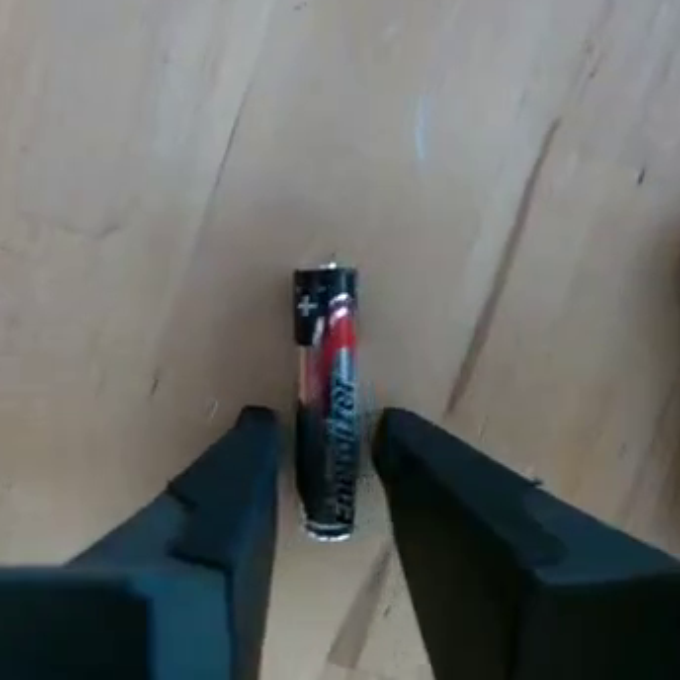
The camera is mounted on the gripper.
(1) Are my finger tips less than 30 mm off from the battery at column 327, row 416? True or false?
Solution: True.
